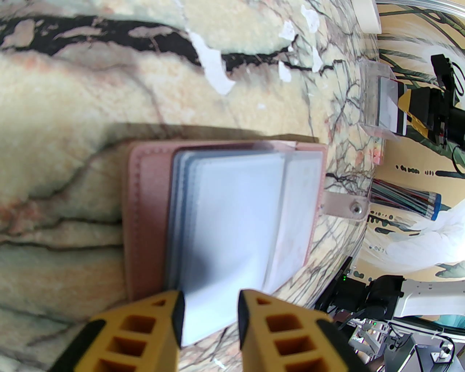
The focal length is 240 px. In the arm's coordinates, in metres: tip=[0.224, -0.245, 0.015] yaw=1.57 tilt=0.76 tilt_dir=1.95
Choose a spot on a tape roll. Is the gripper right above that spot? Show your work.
Tape roll: at (367, 14)
Spot straight below the gripper: (194, 288)
Offset right in the image ≈ 0.319 m
Offset up in the image ≈ 0.266 m
Image right, in the arm's axes = (cos(yaw), sin(yaw)) = (cos(1.57), sin(1.57)) = (0.001, 1.000)
Image up, in the arm's axes = (-sin(yaw), cos(yaw)) = (-1.000, 0.001)
Move = offset right * image right + offset up * image up = 0.319 * (0.001, 1.000) + 0.266 * (-1.000, 0.001) = (-0.266, 0.319) m
Goal = tip + move = (0.224, -0.245) + (-0.266, 0.319) = (-0.042, 0.074) m
Length of the move = sqrt((-0.266)^2 + 0.319^2) = 0.415 m
Lined up (within 0.02 m)? 0.415 >= 0.02, so no
